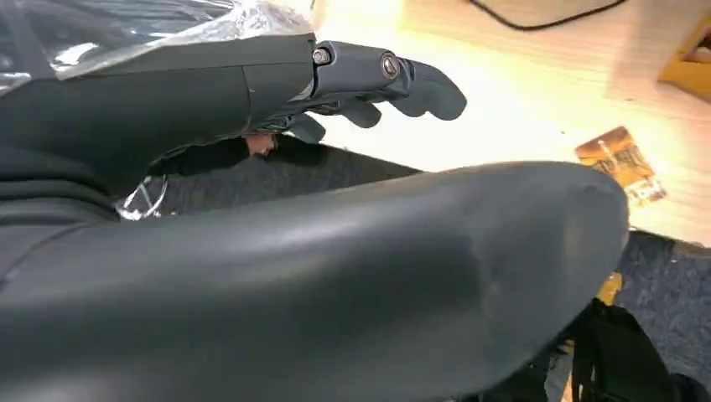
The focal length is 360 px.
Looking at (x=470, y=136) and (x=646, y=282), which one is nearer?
(x=470, y=136)

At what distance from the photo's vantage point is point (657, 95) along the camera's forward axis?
0.351 metres

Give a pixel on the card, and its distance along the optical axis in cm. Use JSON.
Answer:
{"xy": [624, 163], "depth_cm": 35.9}

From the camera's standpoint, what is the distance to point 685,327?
832mm

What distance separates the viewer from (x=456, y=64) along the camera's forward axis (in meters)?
0.425

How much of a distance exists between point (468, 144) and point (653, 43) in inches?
7.94

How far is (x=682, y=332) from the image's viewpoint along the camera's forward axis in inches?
32.81

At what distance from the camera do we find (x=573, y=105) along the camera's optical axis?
1.240 ft

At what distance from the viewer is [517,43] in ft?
1.316

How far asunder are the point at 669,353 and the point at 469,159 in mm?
846

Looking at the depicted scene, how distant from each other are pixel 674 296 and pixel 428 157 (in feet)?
2.677

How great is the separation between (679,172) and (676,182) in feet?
0.033

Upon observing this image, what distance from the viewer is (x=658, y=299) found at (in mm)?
843

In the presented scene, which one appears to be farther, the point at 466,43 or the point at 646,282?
the point at 646,282

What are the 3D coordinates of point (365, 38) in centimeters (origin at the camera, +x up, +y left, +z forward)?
(21.7, -0.5, 47.0)

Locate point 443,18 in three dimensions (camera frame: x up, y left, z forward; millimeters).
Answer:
(225, -99, 434)

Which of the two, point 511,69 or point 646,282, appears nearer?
point 511,69

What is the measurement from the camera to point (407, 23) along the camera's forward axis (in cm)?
45.1
